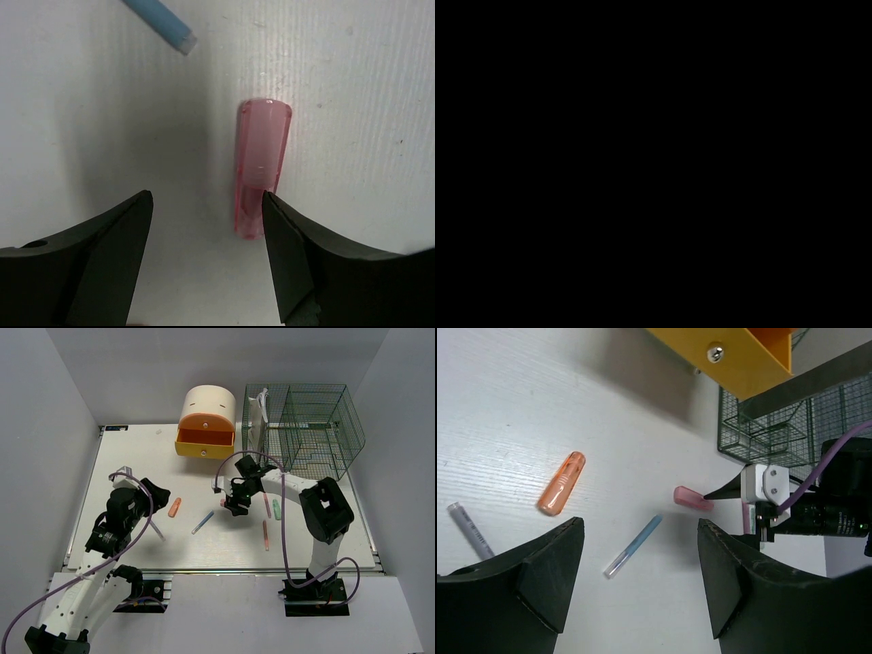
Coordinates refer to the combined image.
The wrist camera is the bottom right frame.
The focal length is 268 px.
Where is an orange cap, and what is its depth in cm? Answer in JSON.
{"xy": [562, 483], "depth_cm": 31.7}
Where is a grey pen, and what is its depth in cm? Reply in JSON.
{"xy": [471, 531], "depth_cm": 26.4}
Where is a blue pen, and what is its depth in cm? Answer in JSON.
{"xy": [634, 545], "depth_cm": 37.0}
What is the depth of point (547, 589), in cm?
9.9
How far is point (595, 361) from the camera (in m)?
0.380
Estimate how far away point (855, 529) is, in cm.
31.1
